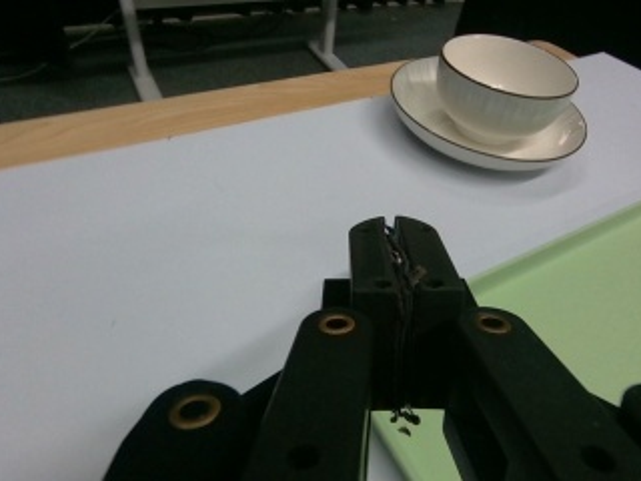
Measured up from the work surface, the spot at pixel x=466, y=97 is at 5.7 cm.
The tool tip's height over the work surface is 12.9 cm.
